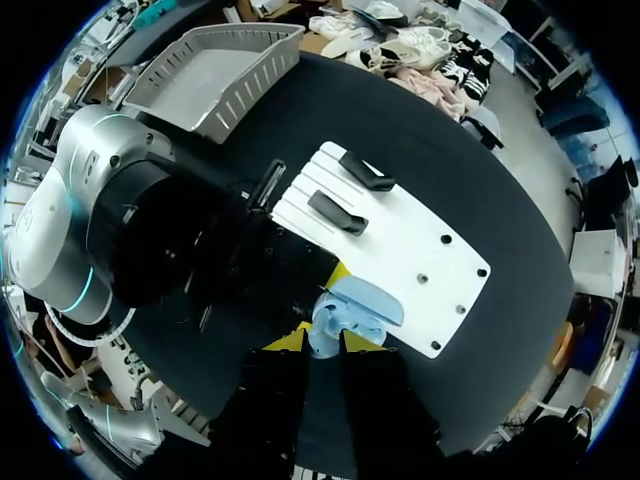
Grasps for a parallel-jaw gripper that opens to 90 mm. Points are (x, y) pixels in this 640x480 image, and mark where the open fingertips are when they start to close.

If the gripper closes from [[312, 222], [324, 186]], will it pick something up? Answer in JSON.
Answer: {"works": true}

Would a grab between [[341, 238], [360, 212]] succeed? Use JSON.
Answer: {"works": true}

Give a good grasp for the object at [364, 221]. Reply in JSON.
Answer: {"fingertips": [[325, 230], [347, 201]]}

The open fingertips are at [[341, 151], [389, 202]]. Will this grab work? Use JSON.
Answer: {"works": true}

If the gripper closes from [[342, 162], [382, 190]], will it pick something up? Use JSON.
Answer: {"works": false, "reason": "too_narrow"}

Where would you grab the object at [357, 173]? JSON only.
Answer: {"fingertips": [[353, 189], [374, 164]]}

